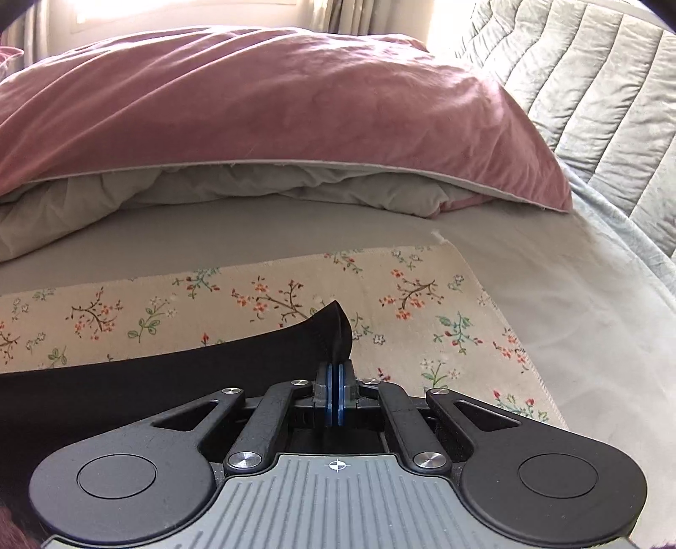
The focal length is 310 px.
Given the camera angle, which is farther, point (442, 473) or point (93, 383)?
point (93, 383)

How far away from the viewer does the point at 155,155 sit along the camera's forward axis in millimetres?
223

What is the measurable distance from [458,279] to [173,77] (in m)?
0.33

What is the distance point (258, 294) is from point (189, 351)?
0.07 m

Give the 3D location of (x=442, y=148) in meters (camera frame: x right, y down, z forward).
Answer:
(0.114, -0.160, 0.312)

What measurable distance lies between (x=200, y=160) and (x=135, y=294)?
12.8cm

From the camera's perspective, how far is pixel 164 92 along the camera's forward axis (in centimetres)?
19.9

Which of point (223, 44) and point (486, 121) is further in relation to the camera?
point (486, 121)

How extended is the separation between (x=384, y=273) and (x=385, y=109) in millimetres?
167

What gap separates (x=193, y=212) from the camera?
299 millimetres

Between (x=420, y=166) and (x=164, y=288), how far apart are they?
278mm

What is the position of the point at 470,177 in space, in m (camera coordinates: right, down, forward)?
(0.161, -0.142, 0.347)

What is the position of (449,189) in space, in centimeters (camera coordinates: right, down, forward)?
(13.3, -12.5, 35.3)

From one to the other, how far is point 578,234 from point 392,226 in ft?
1.21

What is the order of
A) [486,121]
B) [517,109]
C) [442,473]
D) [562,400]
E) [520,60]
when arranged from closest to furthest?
[442,473], [562,400], [486,121], [517,109], [520,60]

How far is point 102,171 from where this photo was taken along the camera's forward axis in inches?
8.24

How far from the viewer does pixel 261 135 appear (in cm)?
24.8

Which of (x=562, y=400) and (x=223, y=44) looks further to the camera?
(x=223, y=44)

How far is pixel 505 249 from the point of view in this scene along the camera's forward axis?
0.33 metres

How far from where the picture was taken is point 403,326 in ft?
0.76

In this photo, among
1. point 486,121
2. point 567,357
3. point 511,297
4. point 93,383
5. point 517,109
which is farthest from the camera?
point 517,109

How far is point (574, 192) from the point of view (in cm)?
53.9

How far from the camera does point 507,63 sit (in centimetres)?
67.3
